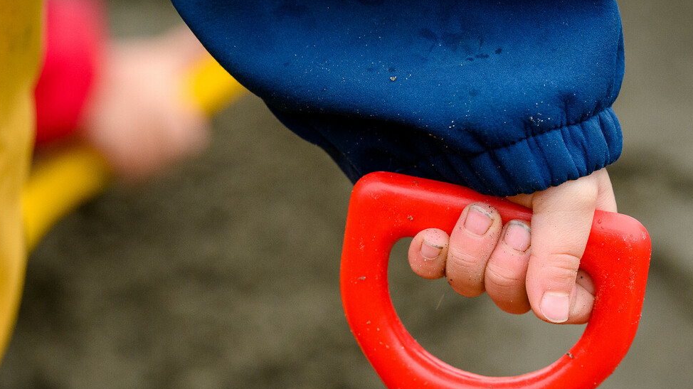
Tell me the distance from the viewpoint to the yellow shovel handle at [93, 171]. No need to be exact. It's 54 cm away.
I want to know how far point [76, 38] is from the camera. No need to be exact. Somewhere near 52 cm.
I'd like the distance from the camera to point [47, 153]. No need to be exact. Point [47, 153] sits about 53 cm away.
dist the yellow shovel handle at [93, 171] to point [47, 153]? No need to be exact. Around 3 cm.
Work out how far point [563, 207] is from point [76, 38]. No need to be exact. Roughly 37 cm.
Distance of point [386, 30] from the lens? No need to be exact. 25 cm from the camera.
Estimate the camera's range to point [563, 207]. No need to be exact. 25 cm.
